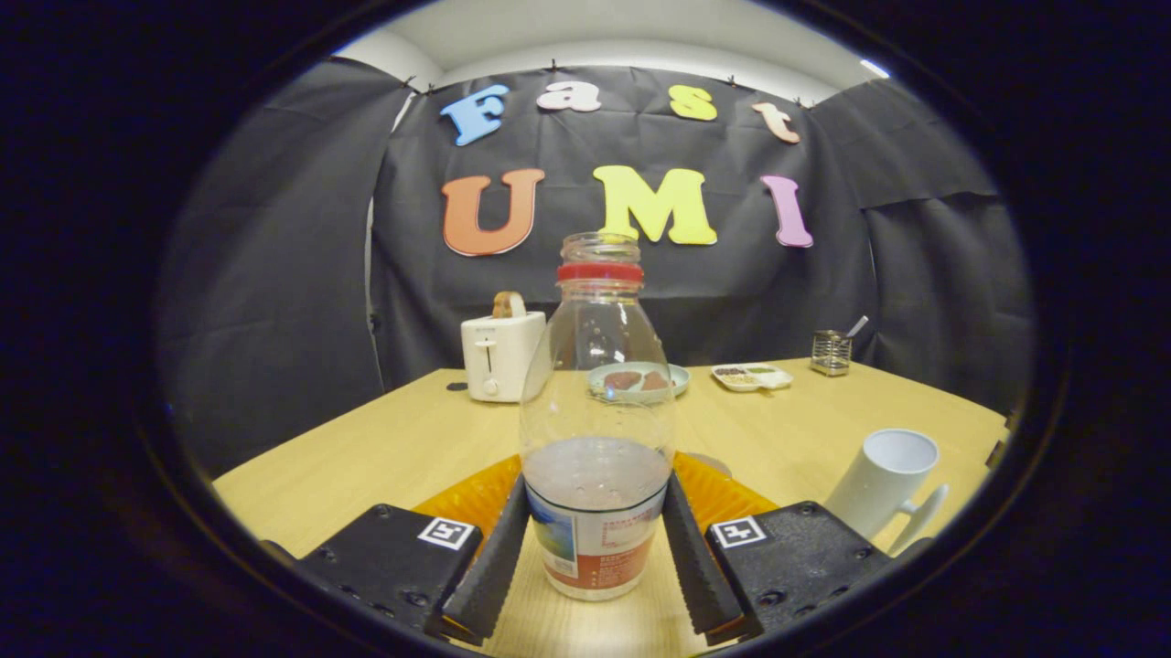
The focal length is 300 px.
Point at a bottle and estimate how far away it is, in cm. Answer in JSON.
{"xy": [599, 396], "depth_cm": 9.2}
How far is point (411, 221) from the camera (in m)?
0.724
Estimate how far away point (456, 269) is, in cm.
75.4
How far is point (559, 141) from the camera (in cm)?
73.4
